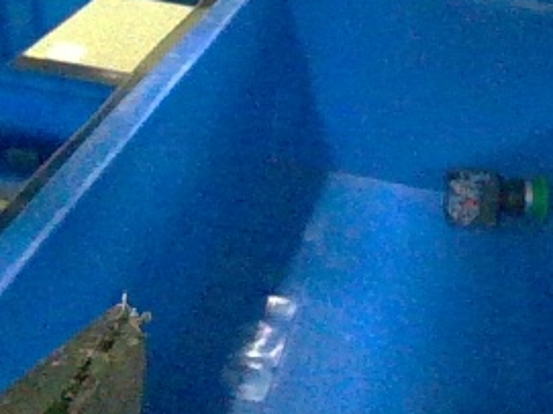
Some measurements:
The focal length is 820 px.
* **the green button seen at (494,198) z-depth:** 609 mm
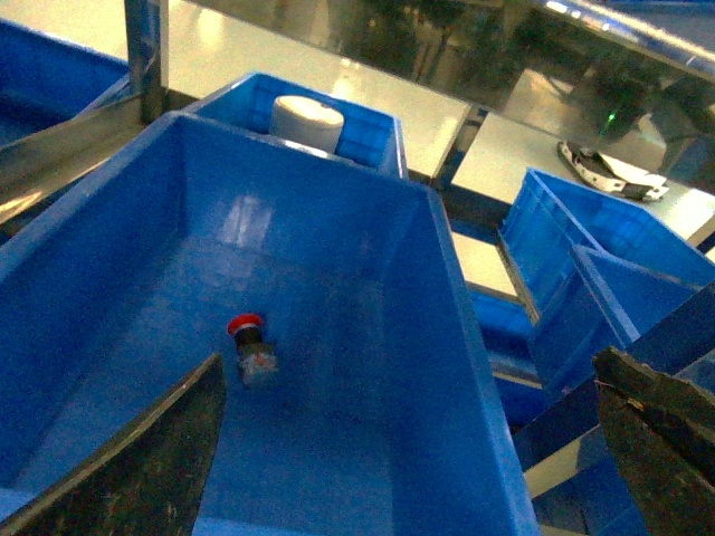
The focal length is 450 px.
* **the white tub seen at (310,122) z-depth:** 865 mm
